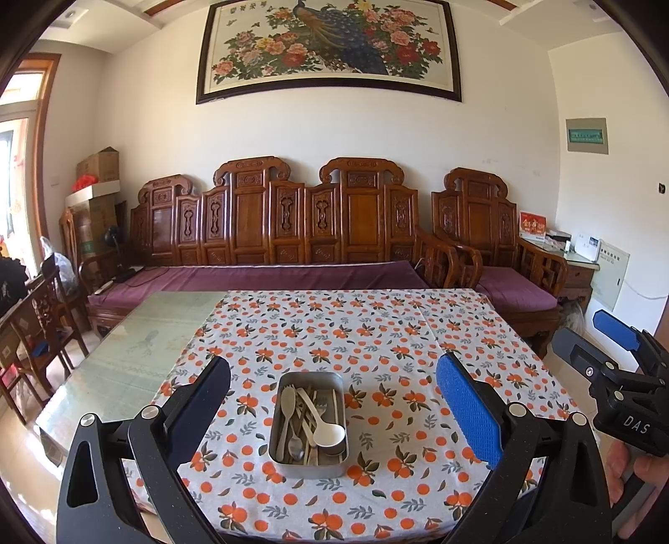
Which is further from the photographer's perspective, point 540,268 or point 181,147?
point 181,147

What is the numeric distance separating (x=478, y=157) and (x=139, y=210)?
252.3 centimetres

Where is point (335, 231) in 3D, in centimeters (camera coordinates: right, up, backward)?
(0.8, 32.4, -153.7)

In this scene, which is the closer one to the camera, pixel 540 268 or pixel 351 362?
pixel 351 362

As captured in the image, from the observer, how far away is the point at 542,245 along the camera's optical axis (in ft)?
4.391

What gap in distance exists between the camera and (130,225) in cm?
151.8

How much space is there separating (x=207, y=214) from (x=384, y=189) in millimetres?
1160

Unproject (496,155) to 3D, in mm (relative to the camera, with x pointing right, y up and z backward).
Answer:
(1167, 924, -1404)

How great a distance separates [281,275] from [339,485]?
1.162m

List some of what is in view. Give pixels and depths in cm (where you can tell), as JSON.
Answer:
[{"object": "white ladle-shaped spoon", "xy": [328, 433], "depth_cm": 38.6}, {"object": "pale spoon", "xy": [287, 404], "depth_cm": 45.0}, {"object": "armchair", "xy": [502, 268], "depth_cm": 147.3}, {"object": "orange-patterned tablecloth", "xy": [376, 335], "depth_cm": 69.6}, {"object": "glass-topped table", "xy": [138, 339]}, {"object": "rectangular metal tin", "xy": [281, 456], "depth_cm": 35.2}]

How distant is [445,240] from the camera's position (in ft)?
4.147

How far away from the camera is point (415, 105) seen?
131.4 centimetres

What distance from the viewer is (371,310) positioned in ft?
2.704

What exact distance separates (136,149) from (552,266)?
9.977ft

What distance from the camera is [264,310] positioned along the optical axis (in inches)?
32.41

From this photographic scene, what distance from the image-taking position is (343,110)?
1.346m

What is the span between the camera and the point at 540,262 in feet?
4.069

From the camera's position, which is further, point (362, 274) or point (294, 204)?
point (294, 204)
